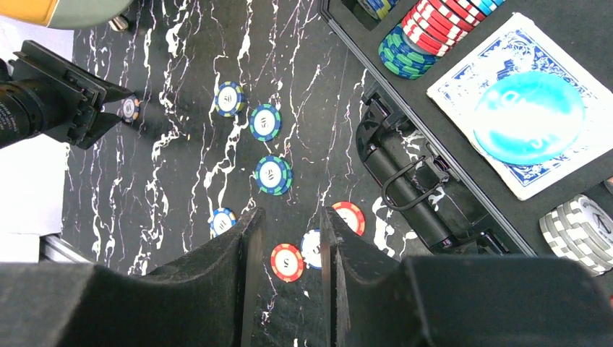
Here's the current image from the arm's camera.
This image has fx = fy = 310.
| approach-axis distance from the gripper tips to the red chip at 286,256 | 0.06 m |
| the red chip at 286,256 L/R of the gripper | Left |
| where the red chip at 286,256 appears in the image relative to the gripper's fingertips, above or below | Below |
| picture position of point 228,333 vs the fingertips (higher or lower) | Lower |
